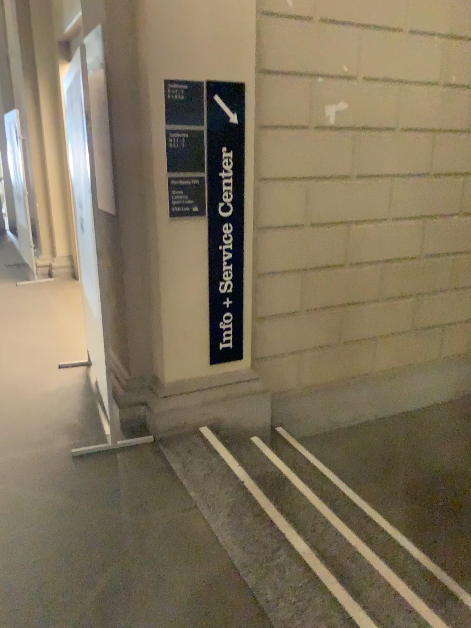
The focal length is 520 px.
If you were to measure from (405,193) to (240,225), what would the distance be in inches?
51.3

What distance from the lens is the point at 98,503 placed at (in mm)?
2324

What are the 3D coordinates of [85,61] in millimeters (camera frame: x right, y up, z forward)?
(-638, 1062, 2217)

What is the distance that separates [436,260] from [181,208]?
2.03 metres

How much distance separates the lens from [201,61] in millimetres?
2514

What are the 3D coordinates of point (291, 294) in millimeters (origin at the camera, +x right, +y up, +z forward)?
(347, 111, 3281)

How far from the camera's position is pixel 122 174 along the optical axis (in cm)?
269

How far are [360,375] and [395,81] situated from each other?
1.95 metres

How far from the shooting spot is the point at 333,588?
1857mm

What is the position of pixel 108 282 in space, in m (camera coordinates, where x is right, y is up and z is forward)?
(-0.63, 0.15, 2.55)

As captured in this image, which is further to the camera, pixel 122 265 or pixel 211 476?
pixel 122 265

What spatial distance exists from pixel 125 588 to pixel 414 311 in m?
2.76

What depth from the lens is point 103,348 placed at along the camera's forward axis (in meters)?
2.74

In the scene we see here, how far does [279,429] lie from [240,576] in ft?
5.11

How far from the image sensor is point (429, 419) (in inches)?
153

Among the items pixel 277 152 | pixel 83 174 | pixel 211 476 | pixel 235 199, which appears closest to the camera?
pixel 83 174

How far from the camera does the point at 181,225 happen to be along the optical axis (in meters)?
2.69

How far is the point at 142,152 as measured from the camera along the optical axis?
8.65 feet

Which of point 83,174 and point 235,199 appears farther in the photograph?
point 235,199

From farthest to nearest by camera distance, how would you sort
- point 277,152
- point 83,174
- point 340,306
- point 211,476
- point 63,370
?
point 63,370 → point 340,306 → point 277,152 → point 211,476 → point 83,174

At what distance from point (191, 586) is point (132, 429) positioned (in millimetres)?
1164

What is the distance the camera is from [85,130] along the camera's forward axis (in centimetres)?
230

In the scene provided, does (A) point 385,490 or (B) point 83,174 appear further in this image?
(A) point 385,490
